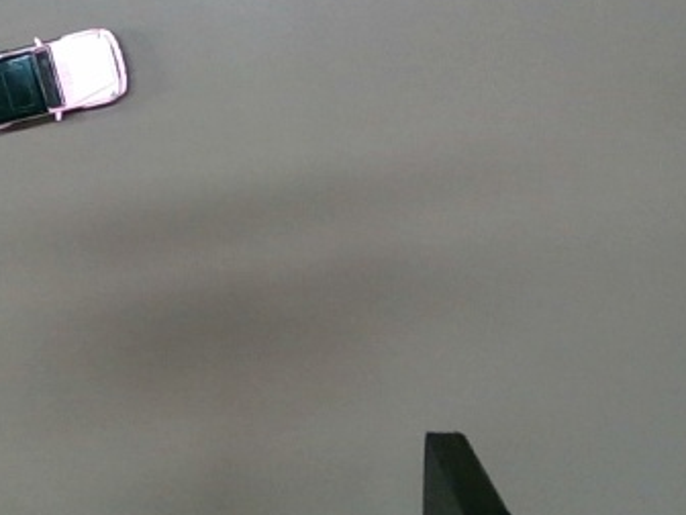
I'm trying to aim at the toy at pixel (27, 84) — tell me the sideways and up/down shift. (Unit: cm) Tell me briefly. Roughly 13.5 cm left and 7.1 cm up.
How far ahead of the fingertips is the toy at pixel (27, 84), measured along the gripper's pointing direction? (Unit: cm) Tell me briefly. The toy at pixel (27, 84): 37.3 cm.
